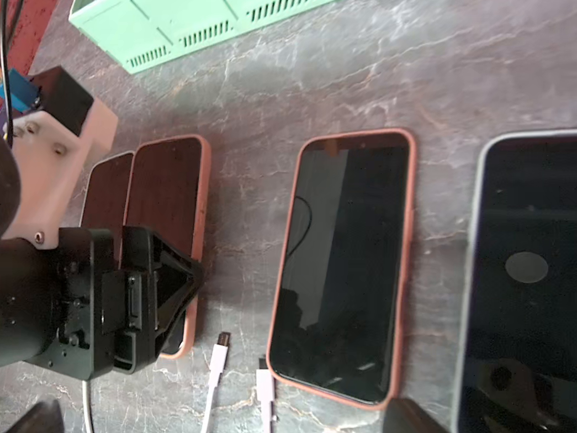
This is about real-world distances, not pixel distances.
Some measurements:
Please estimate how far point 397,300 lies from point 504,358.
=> 0.050 m.
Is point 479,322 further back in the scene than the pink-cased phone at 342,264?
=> No.
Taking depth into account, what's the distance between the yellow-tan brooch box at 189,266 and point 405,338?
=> There isn't a yellow-tan brooch box in this view.
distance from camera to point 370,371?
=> 0.210 m.
